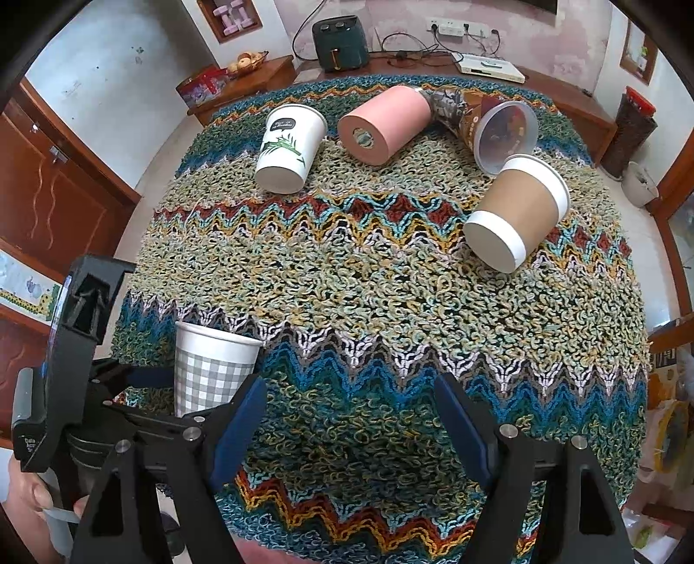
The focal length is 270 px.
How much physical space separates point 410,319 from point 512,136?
0.22m

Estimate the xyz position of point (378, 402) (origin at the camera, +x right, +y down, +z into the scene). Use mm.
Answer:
(20, 72, 190)

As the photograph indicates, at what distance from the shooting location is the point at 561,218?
0.16 metres

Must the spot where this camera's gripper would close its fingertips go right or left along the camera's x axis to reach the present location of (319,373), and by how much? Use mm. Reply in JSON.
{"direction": "left", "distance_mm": 27}

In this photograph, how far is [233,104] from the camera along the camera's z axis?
1.298 ft

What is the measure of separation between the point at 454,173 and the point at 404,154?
6.2 centimetres

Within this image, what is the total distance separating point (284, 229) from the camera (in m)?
0.25

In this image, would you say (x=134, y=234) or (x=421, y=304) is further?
(x=134, y=234)

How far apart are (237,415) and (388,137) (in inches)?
9.76

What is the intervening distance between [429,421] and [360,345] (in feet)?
0.26

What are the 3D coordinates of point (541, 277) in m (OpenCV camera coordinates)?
(0.165, -0.025, 0.190)

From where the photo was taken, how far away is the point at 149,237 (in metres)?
0.31

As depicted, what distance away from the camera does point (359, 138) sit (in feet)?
0.77

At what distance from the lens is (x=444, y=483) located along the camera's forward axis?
6.31 inches

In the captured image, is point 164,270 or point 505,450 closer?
point 505,450

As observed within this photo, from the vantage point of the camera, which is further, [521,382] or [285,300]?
[285,300]

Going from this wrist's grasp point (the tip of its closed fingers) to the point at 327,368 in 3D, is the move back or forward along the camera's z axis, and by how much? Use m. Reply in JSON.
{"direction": "forward", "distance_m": 0.077}

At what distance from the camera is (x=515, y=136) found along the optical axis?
0.20m

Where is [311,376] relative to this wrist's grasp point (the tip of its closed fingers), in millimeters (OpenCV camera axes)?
(-33, 20, 77)

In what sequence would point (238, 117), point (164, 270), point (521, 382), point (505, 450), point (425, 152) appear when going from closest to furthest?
point (505, 450) < point (521, 382) < point (425, 152) < point (164, 270) < point (238, 117)

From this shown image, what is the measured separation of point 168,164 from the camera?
1.58m

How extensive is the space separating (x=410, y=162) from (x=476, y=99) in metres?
0.10

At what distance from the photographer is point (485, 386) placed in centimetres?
17.8

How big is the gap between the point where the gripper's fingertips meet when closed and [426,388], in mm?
83

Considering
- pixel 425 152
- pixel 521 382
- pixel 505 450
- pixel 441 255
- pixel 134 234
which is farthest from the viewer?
pixel 134 234

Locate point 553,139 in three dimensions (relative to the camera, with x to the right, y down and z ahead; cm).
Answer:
(27.9, -23.1, 23.5)

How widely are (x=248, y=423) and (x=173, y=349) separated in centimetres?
21.2
